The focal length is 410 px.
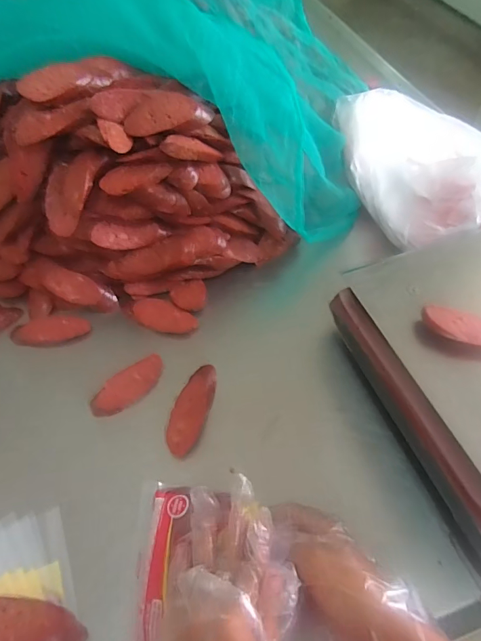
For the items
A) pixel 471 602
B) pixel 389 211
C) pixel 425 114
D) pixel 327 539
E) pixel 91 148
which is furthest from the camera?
pixel 425 114

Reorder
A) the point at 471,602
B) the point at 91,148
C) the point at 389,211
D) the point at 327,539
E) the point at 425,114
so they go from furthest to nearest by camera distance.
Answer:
the point at 425,114 > the point at 389,211 > the point at 91,148 > the point at 471,602 > the point at 327,539

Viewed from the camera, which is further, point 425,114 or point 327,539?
point 425,114

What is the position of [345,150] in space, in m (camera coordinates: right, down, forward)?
(0.163, -0.265, 0.636)

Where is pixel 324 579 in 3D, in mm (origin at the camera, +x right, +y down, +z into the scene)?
(62, 189, 299)

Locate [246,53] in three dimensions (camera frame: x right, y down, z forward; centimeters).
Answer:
(0.8, -31.6, 48.4)

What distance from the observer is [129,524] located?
0.393 m

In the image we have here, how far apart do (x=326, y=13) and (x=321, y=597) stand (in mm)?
1229

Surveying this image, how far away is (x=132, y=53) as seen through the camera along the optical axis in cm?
47.8

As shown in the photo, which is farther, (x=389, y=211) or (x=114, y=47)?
(x=389, y=211)

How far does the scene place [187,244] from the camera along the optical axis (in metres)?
0.511

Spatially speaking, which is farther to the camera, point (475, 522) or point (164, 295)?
point (164, 295)

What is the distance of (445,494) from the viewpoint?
36.5 centimetres

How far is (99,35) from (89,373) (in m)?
0.408

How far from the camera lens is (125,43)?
48.2cm

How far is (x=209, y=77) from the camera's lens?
0.451m

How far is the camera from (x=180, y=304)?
0.540m

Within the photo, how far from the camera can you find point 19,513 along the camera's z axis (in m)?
0.401

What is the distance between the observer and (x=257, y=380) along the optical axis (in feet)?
1.606

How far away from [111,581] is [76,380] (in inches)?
8.61

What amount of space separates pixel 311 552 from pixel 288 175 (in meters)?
0.386

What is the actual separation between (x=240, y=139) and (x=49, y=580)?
48.6cm

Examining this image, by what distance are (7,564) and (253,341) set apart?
1.113ft
